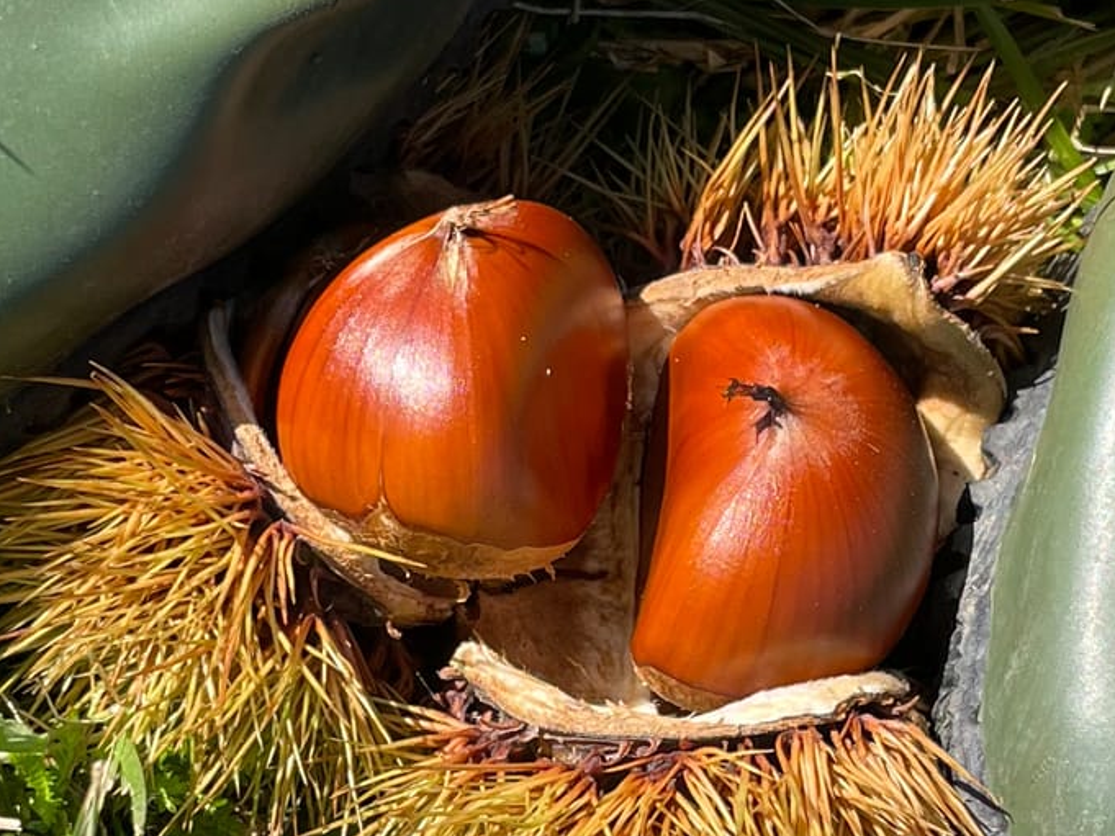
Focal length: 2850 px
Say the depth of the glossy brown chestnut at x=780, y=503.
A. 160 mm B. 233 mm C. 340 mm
B.
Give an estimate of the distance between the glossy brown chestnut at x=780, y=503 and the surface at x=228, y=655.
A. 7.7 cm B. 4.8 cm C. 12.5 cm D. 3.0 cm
B.
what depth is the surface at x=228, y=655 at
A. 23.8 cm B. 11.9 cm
A.
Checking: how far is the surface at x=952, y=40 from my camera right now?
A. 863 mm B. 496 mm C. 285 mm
C.
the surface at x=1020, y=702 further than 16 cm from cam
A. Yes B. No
A.
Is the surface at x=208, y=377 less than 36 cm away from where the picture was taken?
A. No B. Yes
B.
